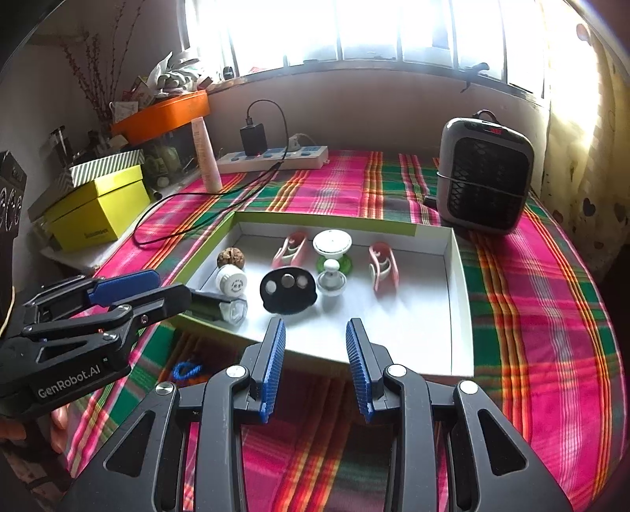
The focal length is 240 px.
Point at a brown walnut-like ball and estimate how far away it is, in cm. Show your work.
Location: (230, 257)
Endpoints: (217, 257), (245, 258)
Apparent size = √((245 − 217)² + (258 − 257)²) = 28 px
True size ≈ 2.8 cm
Depth = focal length × true size ÷ apparent size = 240 × 2.8 ÷ 28 = 24.0 cm
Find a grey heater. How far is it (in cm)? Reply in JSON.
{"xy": [486, 177], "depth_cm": 20.2}
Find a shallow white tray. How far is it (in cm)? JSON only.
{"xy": [459, 276], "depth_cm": 17.0}
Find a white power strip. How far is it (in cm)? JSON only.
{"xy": [276, 158], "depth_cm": 44.4}
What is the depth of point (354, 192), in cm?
34.8
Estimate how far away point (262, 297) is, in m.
0.195
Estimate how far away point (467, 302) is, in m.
0.144
